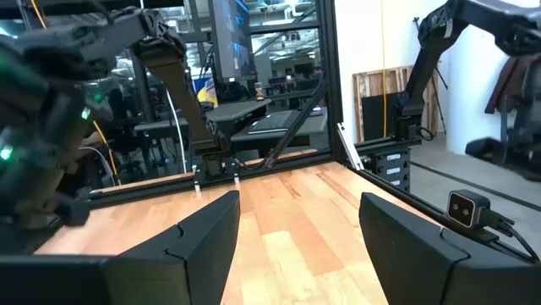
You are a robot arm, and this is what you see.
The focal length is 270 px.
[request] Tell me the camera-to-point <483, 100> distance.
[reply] 297.6 cm
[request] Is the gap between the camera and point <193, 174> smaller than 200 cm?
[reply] Yes
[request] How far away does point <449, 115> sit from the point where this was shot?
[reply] 335.4 cm
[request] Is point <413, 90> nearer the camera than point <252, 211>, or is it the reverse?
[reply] Point <252, 211>
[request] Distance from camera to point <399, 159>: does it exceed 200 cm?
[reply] No
